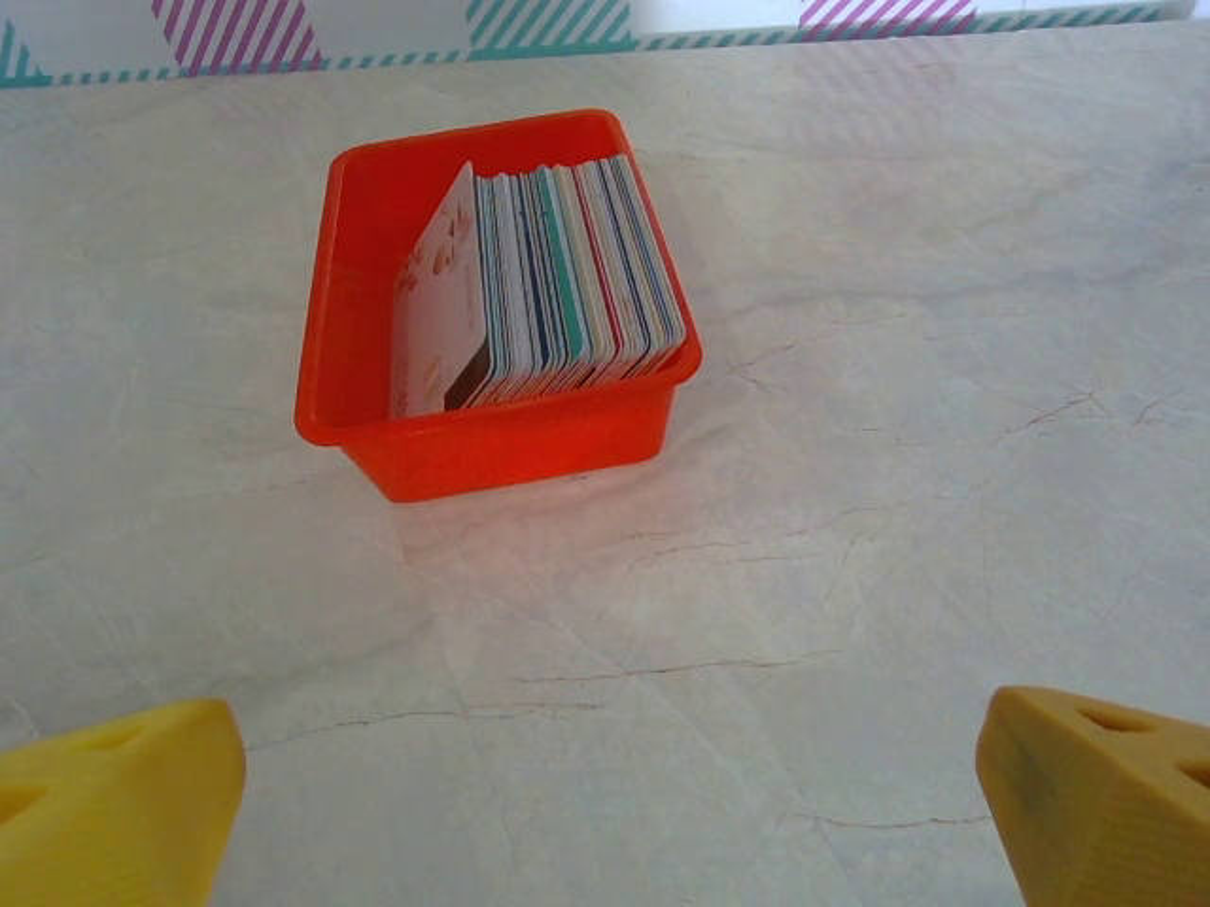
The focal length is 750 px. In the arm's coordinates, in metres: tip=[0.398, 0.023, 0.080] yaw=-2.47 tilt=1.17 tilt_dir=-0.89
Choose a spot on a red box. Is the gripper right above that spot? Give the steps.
Red box: pixel (388, 188)
Spot straight below the gripper: (621, 865)
Gap right in the picture ≈ -0.073 m
Gap up in the picture ≈ 0.199 m
Picture right, in the arm's axes = (cos(yaw), sin(yaw)) = (cos(-2.47), sin(-2.47)) = (-0.783, -0.622)
Picture up, in the arm's axes = (-sin(yaw), cos(yaw)) = (0.622, -0.783)
Move = gap right · picture right + gap up · picture up = -0.073 · (-0.783, -0.622) + 0.199 · (0.622, -0.783) = (0.181, -0.110) m
Goal = tip + move = (0.398, 0.023) + (0.181, -0.110) = (0.579, -0.087) m
Length of the move = √(0.181² + (-0.110)²) = 0.212 m
Lined up (within 0.02 m)? 0.212 ≥ 0.02, so no
